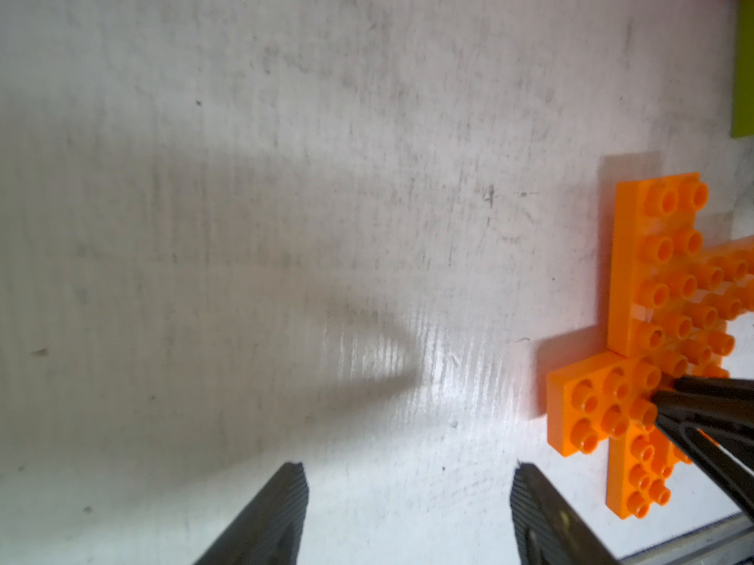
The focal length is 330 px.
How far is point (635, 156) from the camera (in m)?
0.134
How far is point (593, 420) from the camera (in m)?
0.134
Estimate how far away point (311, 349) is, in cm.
10.5
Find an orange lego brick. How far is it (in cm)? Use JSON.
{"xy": [600, 390], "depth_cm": 13.3}
